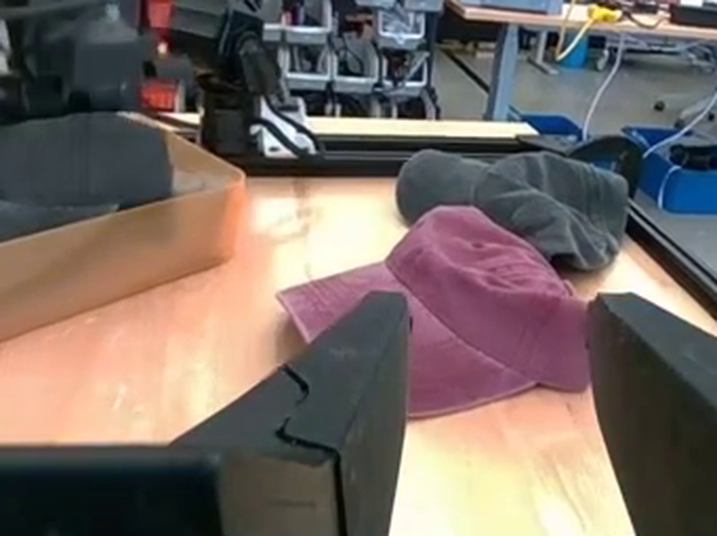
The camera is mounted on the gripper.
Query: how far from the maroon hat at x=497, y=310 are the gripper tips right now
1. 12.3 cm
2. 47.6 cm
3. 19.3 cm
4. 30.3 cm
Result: 4.
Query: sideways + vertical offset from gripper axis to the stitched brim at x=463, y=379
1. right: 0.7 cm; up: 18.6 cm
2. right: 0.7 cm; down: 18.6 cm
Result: 2.
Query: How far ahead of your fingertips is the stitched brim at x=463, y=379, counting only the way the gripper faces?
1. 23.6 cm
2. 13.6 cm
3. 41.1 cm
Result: 1.
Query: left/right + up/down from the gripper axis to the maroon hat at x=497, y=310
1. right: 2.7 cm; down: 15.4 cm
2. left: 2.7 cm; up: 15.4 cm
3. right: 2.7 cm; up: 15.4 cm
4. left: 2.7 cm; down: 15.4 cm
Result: 1.
